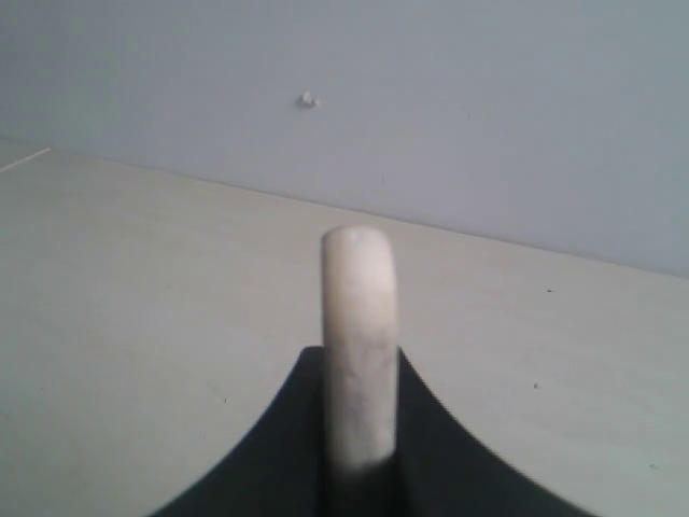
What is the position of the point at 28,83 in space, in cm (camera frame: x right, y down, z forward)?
(-46.9, -23.1, 80.0)

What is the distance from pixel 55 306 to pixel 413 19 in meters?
0.422

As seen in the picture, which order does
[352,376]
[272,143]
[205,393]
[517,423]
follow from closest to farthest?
[352,376] < [517,423] < [205,393] < [272,143]

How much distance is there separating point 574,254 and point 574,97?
150mm

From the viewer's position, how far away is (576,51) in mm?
412

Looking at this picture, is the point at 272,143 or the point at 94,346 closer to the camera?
the point at 94,346

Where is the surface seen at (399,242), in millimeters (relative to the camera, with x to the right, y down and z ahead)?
(59, 5, 543)

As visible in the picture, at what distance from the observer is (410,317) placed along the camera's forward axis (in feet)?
1.476

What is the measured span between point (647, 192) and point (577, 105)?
0.093m

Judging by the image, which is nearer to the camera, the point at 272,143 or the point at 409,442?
the point at 409,442

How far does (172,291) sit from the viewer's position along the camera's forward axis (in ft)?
1.675

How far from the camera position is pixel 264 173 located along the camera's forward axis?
65.1 cm

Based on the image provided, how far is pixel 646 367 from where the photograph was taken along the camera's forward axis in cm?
38.3

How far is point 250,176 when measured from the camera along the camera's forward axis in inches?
26.19

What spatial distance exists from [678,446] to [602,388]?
5.6 cm

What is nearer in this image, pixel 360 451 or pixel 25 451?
pixel 360 451

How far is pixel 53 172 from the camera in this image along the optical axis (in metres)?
0.774

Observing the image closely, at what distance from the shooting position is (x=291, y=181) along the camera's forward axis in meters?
0.635

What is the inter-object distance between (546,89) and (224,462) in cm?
43.4

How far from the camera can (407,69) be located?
1.604 ft

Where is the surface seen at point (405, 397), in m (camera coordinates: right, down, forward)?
(0.011, 0.027, 0.091)

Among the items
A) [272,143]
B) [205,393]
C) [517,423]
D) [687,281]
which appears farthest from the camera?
[272,143]

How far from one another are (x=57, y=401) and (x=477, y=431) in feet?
1.018
